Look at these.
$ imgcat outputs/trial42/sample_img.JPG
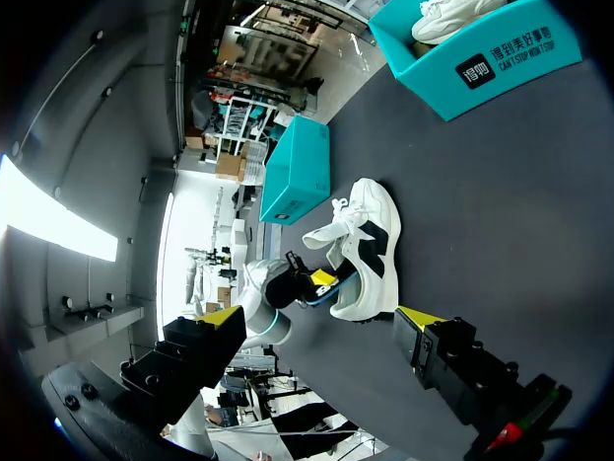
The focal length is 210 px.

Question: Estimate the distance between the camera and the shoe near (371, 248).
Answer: 1.2 feet

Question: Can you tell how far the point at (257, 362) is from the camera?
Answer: 6.5 feet

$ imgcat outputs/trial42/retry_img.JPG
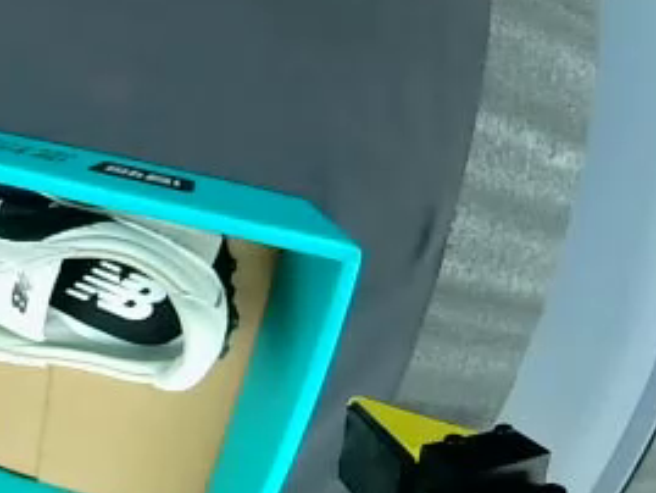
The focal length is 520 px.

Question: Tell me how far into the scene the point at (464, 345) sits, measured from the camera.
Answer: 1.4 feet

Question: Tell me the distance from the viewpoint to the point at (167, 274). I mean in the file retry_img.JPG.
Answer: 0.9 feet

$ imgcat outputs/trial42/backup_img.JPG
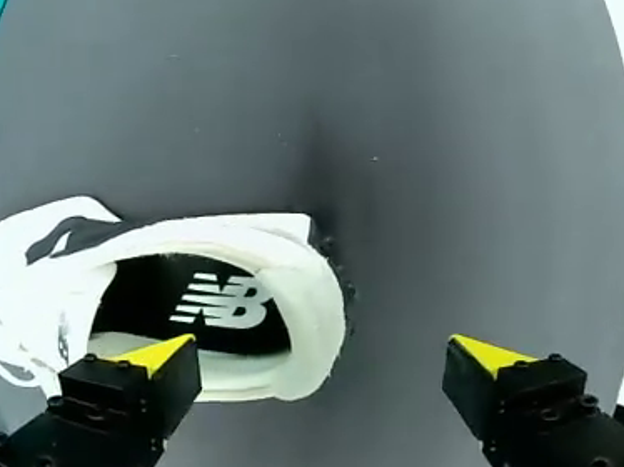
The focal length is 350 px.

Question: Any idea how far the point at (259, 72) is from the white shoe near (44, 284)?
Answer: 0.6 feet

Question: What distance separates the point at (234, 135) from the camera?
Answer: 0.7 feet

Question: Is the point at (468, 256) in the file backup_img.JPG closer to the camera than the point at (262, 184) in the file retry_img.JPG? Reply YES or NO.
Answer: YES

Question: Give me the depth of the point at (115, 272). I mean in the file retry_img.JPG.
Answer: 1.0 feet

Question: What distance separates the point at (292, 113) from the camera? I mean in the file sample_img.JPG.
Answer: 10.2 feet

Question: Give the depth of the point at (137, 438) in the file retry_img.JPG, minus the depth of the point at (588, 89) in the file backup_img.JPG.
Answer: 0.5 feet

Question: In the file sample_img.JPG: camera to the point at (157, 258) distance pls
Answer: 12.7 feet

